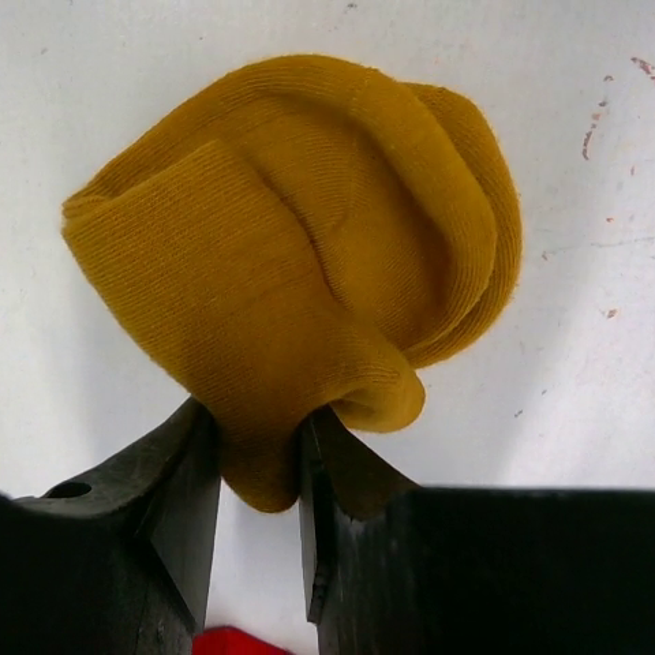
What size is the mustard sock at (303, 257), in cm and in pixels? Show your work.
Physical size ≈ 8.6 cm
Edges: (156, 359), (490, 130)
Size in pixels = √((490 - 156)² + (359 - 130)²) = 405 px
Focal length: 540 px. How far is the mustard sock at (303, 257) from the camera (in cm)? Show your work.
Distance = focal length × physical size / size in pixels = 540 × 8.6 / 405 = 11.5 cm
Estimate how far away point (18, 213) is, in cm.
14.4
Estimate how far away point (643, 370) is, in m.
0.16
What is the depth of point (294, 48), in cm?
12.3
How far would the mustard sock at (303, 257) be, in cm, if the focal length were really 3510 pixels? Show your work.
Distance = focal length × physical size / size in pixels = 3510 × 8.6 / 405 = 74.5 cm
